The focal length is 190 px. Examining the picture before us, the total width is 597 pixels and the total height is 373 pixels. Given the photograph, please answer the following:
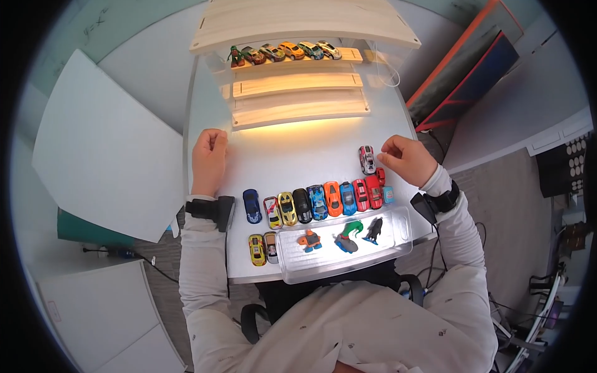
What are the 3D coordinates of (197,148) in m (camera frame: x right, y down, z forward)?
(-0.196, -0.071, 0.329)

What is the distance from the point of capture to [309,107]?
41.0 centimetres

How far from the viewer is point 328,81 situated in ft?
1.238

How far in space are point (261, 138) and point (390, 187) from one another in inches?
11.79

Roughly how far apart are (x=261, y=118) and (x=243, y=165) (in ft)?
0.367

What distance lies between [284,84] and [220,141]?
18.2cm

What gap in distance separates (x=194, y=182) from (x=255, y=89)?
228mm

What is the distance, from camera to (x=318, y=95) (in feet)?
1.361

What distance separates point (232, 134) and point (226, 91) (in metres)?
0.098

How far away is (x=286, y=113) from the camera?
1.338 feet

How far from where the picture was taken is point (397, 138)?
0.325 m

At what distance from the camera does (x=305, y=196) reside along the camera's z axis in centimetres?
38.0

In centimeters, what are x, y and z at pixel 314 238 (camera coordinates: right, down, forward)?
(3.1, 10.3, 37.0)

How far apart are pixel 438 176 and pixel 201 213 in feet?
1.420

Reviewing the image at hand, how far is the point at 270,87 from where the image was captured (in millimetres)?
370

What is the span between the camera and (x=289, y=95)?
406mm

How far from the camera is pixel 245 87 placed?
0.368 m

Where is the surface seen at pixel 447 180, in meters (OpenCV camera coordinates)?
(0.258, -0.009, 0.260)
